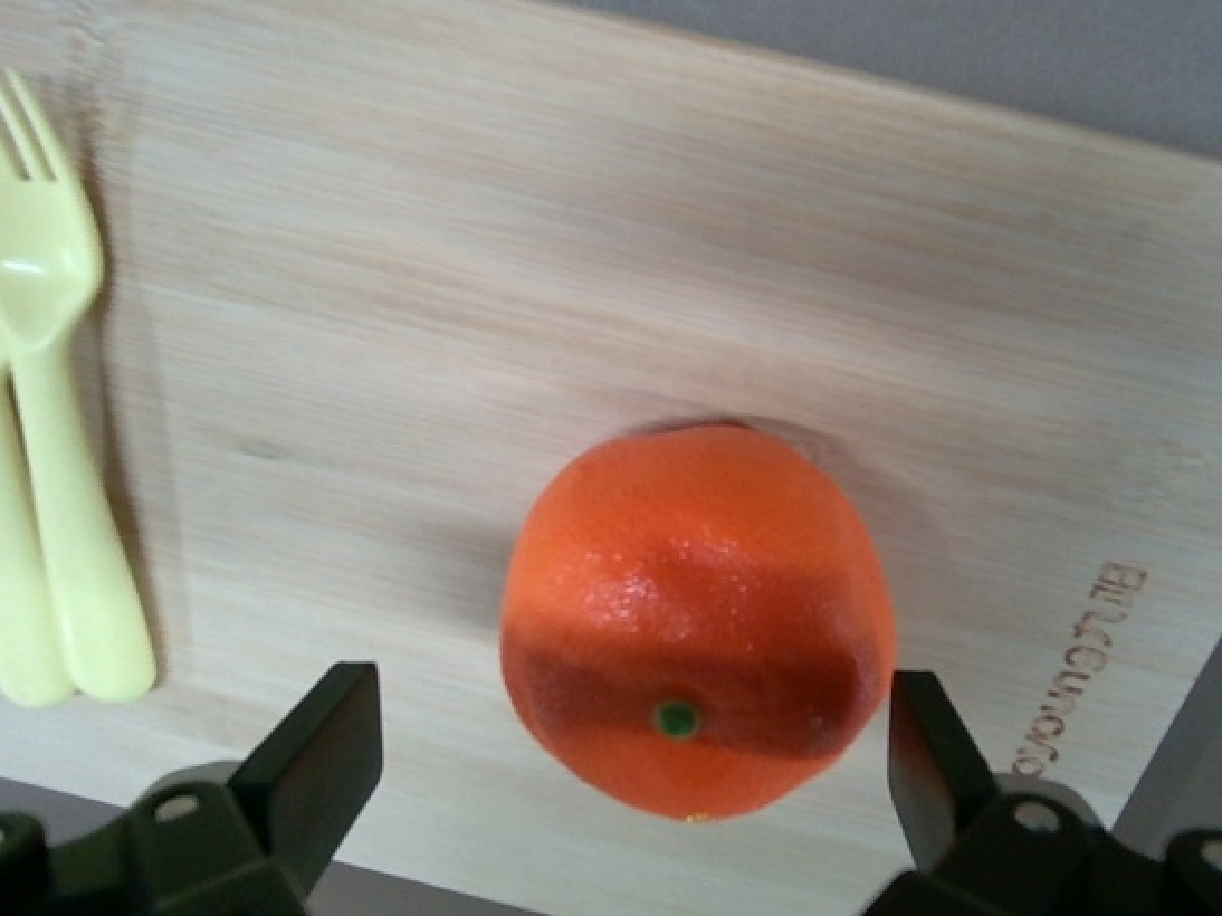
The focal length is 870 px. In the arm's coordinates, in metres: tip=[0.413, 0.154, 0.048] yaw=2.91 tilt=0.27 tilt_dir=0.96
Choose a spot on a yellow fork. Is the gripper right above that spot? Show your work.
Yellow fork: at (39, 492)
Going straight down, the gripper lands at: (636, 717)
Offset right in the image ≈ -0.146 m
Offset up in the image ≈ 0.027 m
Image right, in the arm's axes = (cos(yaw), sin(yaw)) = (cos(2.91), sin(2.91)) = (-0.973, 0.230)
Image up, in the arm's axes = (-sin(yaw), cos(yaw)) = (-0.230, -0.973)
Move = offset right · image right + offset up · image up = -0.146 · (-0.973, 0.230) + 0.027 · (-0.230, -0.973) = (0.136, -0.060) m
Goal = tip + move = (0.413, 0.154) + (0.136, -0.060) = (0.549, 0.094) m
Length of the move = √(0.136² + (-0.060)²) = 0.149 m
Lined up (within 0.02 m)? 0.149 ≥ 0.02, so no
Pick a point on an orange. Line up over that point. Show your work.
Orange: at (693, 628)
Going straight down, the gripper lands at: (636, 717)
Offset right in the image ≈ 0.012 m
Offset up in the image ≈ 0.027 m
Image right, in the arm's axes = (cos(yaw), sin(yaw)) = (cos(2.91), sin(2.91)) = (-0.973, 0.230)
Image up, in the arm's axes = (-sin(yaw), cos(yaw)) = (-0.230, -0.973)
Move = offset right · image right + offset up · image up = 0.012 · (-0.973, 0.230) + 0.027 · (-0.230, -0.973) = (-0.018, -0.024) m
Goal = tip + move = (0.413, 0.154) + (-0.018, -0.024) = (0.395, 0.130) m
Length of the move = √((-0.018)² + (-0.024)²) = 0.030 m
Lined up already (within 0.02 m)? 0.030 ≥ 0.02, so no
